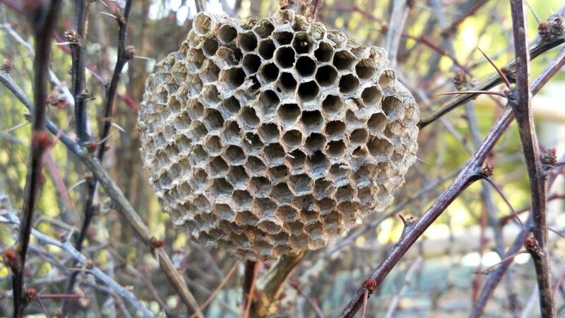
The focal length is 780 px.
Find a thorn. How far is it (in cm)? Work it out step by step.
Position in the image: (496, 68)
Endpoints: (478, 46), (509, 87)
Apparent span = sqrt((509 - 478)^2 + (87 - 46)^2) = 51 px
True span ≈ 1.3 cm
Distance = focal length * true span / apparent span = 780 * 1.3 / 51 = 19.9 cm
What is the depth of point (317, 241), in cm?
23.1
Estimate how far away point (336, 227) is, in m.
0.231
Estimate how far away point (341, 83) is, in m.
0.223
